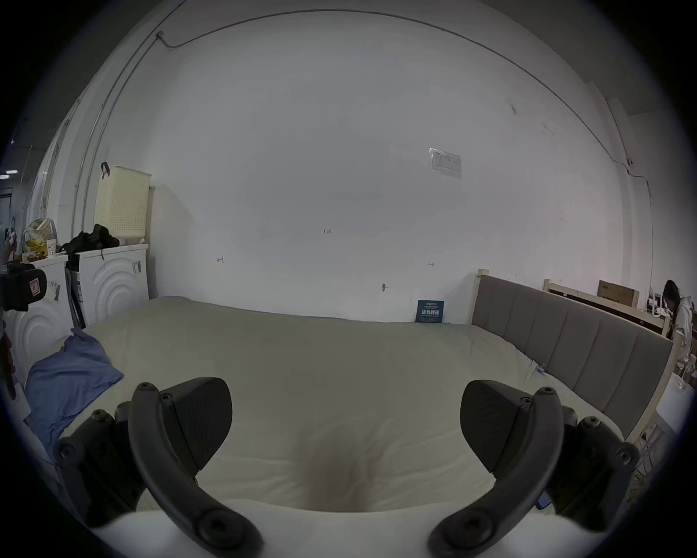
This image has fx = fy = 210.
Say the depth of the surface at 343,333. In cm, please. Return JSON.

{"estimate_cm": 93.1}

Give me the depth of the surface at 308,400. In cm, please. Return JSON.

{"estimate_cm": 46.7}

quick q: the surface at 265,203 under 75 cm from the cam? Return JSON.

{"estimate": false}

